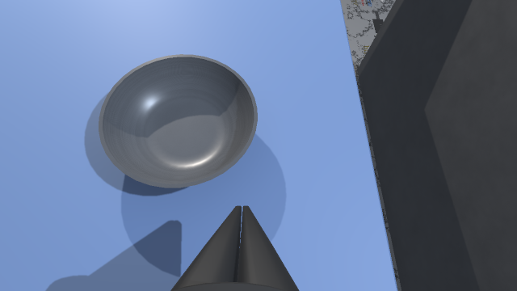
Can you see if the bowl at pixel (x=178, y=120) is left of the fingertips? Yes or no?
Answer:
yes
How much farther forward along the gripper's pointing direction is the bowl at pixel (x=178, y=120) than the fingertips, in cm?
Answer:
11.2
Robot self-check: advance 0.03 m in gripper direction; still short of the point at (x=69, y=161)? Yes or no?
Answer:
yes
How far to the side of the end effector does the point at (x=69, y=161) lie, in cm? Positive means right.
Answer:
-15.0
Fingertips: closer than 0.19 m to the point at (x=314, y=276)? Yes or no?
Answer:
yes
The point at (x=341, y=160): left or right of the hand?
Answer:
right
